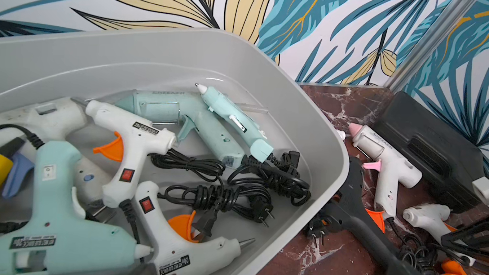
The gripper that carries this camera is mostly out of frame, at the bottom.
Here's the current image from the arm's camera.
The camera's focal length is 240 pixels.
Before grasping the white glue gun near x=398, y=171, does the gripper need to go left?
nope

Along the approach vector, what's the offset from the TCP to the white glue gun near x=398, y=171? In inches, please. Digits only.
12.6

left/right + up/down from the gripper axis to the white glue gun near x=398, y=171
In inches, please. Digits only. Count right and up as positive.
9.5, -7.0

